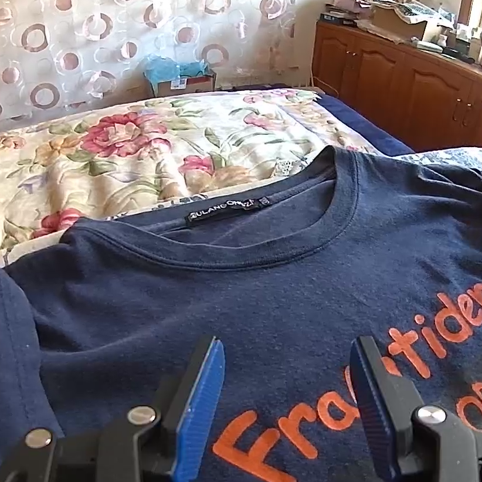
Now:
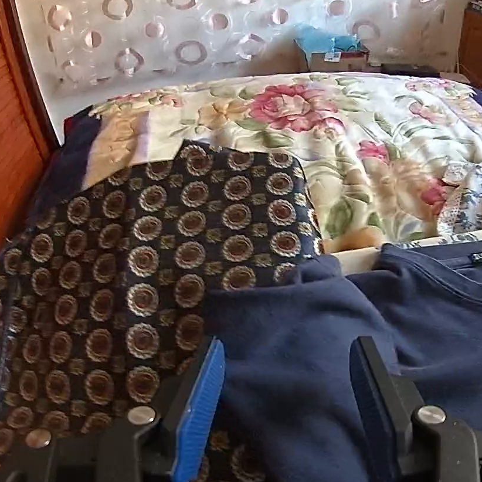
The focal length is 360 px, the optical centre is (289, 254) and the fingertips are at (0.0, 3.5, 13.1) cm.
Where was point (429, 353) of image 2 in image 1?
[103, 333]
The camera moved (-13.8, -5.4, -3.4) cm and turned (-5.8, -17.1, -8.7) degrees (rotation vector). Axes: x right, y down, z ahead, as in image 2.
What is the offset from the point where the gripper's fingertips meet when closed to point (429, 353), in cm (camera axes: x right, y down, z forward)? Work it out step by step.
In image 1: (103, 333)
Lens distortion: too large to triangulate
Depth ~ 21.6 cm
Right of the camera ~ 9.1 cm
Down from the camera ~ 6.5 cm
Offset = (right, down, depth) - fingertips = (9.1, 6.5, 21.6) - (0.0, 3.5, 13.1) = (9.1, 3.0, 8.5) cm
Would the fingertips close on that exact spot? no
